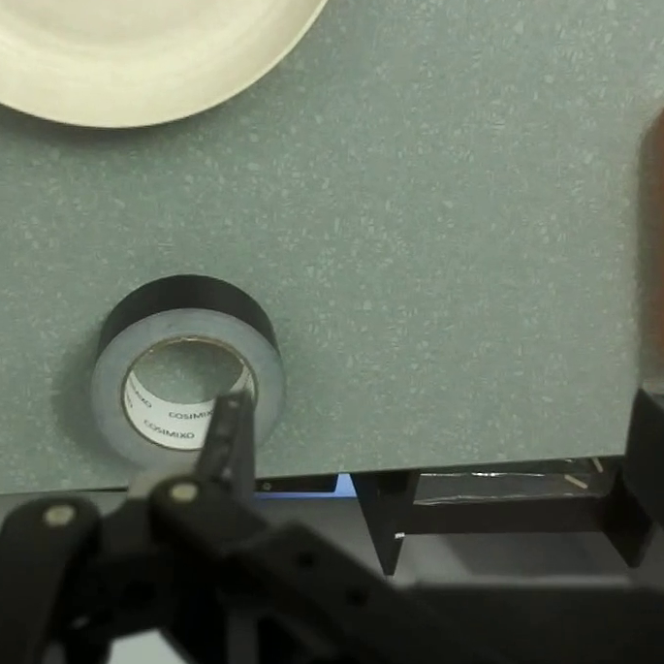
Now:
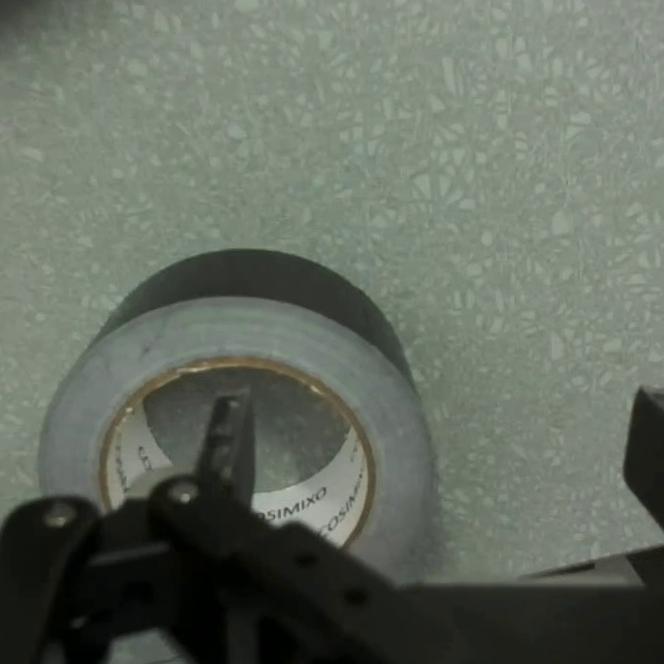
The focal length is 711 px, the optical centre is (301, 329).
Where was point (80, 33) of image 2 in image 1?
[167, 155]
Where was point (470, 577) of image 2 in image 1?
[275, 471]
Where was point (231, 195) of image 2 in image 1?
[215, 250]
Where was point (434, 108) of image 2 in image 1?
[325, 238]
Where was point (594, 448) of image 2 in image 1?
[354, 415]
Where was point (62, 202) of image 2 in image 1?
[126, 230]
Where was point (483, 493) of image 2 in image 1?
[294, 428]
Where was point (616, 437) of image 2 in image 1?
[366, 412]
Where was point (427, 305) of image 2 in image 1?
[295, 327]
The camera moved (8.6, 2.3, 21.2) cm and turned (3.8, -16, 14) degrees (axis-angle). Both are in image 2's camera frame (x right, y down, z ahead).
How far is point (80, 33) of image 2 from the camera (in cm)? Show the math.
Match in image 1: (167, 155)
Lens distortion: small
Corrected for the turn = (167, 155) rotated by (-3.8, 16, -14) degrees = (335, 219)
Disparity in x = 335 - 80 = 255 px
Pixels from centre = 335 - 301 = 34 px
Depth = (focal length × move right - pixels from centre × move ahead) / disparity = (711 × 8.6 - 34 × 21.2) / 255 = (6114.6 - 720.8) / 255 = 5393.8 / 255 = 21.2 cm
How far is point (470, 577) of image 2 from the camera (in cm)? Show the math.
Match in image 1: (275, 471)
Lens distortion: small
Corrected for the turn = (275, 471) rotated by (-3.8, 16, -14) degrees = (520, 504)
Disparity in y = 504 - 577 = -73 px
Pixels from centre = 504 - 329 = 175 px
Depth = (focal length × move down - pixels from centre × move ahead) / disparity = (711 × 2.3 - 175 × 21.2) / (-73) = (1635.3 - 3710) / (-73) = -2074.7 / (-73) = 28.4 cm
